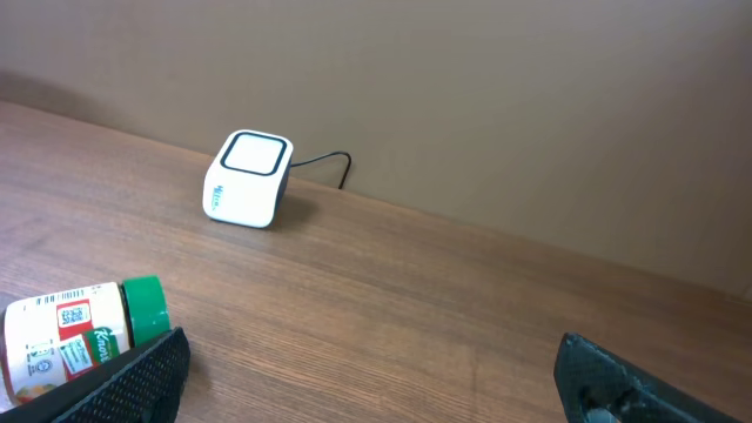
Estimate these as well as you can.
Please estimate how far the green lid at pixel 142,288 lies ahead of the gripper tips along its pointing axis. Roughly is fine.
14 centimetres

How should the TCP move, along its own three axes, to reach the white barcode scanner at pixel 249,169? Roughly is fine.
15 centimetres to the left; 8 centimetres down; 38 centimetres forward

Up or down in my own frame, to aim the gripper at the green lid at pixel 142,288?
Down

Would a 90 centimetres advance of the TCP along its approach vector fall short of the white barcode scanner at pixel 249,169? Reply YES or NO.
NO

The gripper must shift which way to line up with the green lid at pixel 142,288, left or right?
Left

